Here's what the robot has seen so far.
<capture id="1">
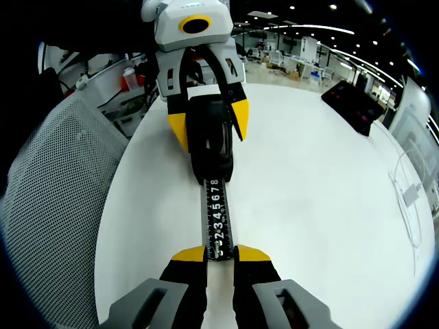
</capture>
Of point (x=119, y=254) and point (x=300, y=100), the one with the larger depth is point (x=300, y=100).
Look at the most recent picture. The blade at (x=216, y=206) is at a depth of 14 cm.
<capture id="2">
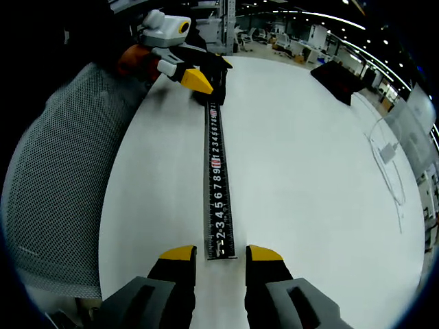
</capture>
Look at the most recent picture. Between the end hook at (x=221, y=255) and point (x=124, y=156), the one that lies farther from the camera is point (x=124, y=156).
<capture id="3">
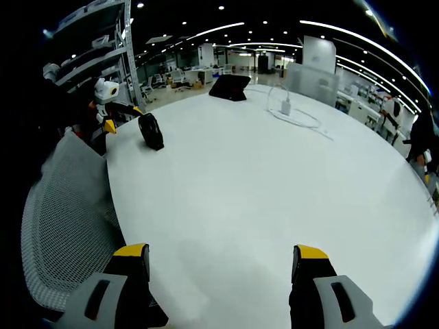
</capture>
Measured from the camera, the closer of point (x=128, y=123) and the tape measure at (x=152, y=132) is the tape measure at (x=152, y=132).
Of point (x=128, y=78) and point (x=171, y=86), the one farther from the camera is point (x=171, y=86).
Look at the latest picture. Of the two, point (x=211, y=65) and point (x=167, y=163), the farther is point (x=211, y=65).
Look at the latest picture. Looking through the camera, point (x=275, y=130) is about 40 cm away.
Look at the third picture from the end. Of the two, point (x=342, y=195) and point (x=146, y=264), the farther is point (x=342, y=195).
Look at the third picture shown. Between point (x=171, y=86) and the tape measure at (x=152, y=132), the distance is 447 cm.
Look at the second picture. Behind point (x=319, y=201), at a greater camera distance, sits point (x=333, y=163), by 3 cm.
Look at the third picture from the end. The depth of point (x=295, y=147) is 21 cm.
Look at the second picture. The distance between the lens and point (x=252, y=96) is 26 cm.
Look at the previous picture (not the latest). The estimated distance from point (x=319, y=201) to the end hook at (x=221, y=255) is 14 cm.
